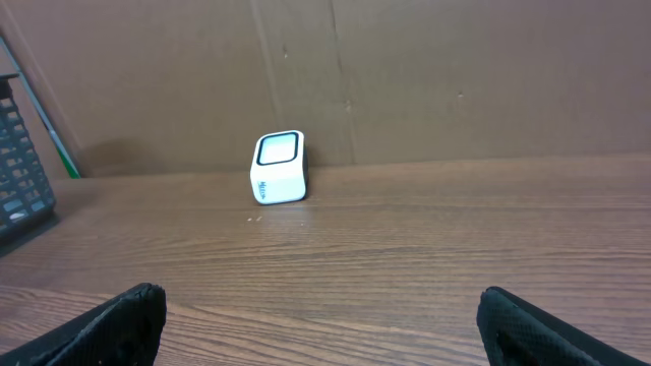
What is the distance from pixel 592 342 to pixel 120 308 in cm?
9.9

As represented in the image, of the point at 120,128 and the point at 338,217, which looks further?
the point at 120,128

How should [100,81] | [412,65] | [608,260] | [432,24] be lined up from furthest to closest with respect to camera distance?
[100,81]
[412,65]
[432,24]
[608,260]

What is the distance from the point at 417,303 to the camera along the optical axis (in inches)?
12.57

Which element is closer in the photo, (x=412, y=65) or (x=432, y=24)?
(x=432, y=24)

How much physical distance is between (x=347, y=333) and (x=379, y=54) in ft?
1.428

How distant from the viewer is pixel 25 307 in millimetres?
423

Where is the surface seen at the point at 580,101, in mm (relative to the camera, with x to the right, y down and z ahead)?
(388, -121, 492)

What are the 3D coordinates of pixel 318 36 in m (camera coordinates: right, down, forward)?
(-0.007, -0.250, 0.565)

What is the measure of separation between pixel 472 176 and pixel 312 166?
304mm

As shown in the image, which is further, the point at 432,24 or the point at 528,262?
the point at 432,24

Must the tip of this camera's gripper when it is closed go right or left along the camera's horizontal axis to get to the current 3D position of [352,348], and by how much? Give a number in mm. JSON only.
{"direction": "right", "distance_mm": 26}

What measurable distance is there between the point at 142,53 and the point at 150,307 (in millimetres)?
756

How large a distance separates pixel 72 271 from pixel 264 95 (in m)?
0.429

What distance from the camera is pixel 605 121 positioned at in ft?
1.617

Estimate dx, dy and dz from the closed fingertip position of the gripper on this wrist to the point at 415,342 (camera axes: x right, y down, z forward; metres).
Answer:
(0.080, 0.104, 0.188)

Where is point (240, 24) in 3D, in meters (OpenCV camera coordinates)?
(-0.149, -0.285, 0.598)

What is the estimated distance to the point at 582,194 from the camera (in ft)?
1.402

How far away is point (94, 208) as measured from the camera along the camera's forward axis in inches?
26.98

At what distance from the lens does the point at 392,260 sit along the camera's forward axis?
0.380 m

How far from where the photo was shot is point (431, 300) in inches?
12.55

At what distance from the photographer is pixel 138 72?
2.361 feet

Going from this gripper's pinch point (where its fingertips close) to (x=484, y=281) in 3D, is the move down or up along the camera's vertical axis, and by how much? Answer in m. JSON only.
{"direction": "down", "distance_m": 0.065}

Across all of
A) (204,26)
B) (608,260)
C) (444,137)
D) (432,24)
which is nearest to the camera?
(608,260)

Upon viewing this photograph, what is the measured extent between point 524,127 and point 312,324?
1.500 ft

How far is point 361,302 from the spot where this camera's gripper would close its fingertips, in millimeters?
257

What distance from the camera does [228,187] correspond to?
0.658 m
